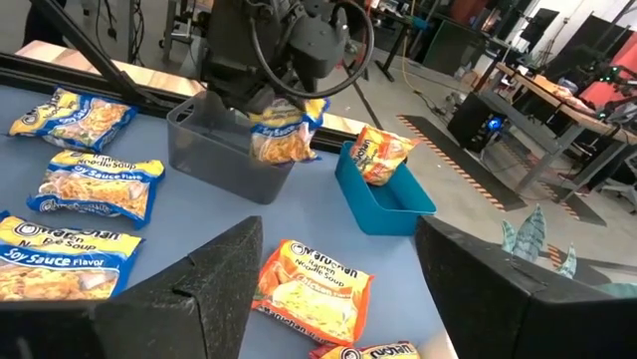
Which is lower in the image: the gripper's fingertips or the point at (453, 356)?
the point at (453, 356)
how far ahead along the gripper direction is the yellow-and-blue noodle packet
13.4 in
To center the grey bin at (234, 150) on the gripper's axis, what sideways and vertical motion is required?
left by 4.9 in, down by 2.7 in
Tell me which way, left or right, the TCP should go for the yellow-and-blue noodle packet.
left
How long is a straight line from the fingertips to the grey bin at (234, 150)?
14.8 in
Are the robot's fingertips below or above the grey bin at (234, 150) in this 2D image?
below
